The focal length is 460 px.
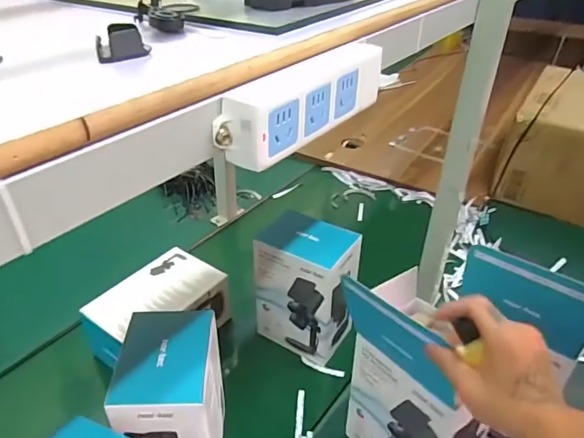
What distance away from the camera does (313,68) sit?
13.64 inches

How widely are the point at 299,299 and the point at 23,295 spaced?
2.248 ft

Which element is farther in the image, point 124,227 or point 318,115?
point 124,227

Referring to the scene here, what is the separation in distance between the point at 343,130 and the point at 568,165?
72.4cm

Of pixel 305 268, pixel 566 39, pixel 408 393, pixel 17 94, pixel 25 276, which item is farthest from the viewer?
pixel 566 39

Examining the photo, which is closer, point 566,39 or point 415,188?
point 415,188

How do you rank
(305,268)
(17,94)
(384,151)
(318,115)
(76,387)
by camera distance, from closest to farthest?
(17,94), (318,115), (305,268), (76,387), (384,151)

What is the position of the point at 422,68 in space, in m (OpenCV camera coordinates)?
(0.595, -0.690, 2.167)

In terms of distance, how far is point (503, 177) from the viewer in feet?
4.273

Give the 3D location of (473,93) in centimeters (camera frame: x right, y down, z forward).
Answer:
(27.5, -19.1, 72.3)

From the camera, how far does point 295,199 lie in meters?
1.371

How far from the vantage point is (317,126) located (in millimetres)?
351

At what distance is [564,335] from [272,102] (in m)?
0.480

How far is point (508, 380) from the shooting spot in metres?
0.381

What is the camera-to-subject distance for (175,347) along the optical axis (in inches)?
23.34

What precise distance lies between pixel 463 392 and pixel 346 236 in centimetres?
42.0

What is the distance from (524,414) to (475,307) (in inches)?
3.44

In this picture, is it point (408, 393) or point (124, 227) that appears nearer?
point (408, 393)

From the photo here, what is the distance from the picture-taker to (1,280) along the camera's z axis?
39.69 inches

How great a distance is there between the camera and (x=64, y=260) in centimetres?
111.0

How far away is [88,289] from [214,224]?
1.170 feet

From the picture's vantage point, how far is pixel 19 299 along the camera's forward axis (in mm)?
1039

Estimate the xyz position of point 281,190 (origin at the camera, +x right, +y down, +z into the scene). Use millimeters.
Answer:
(-32, -86, 1394)
